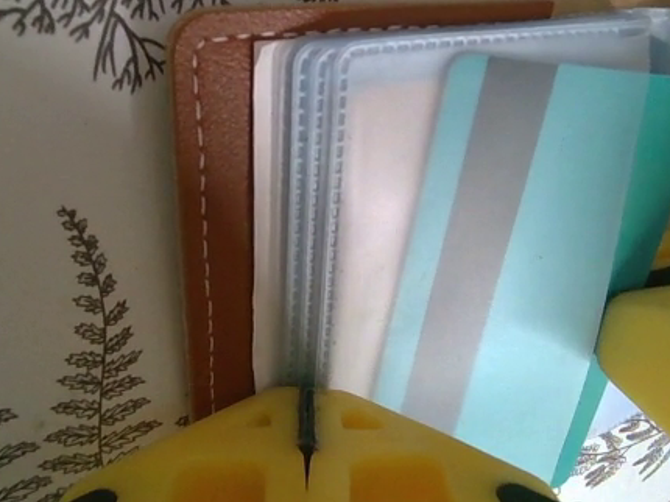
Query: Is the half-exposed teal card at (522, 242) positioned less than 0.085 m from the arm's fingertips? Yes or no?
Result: Yes.
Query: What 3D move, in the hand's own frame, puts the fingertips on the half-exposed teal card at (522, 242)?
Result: 0.034 m to the right; 0.024 m up; 0.013 m forward.
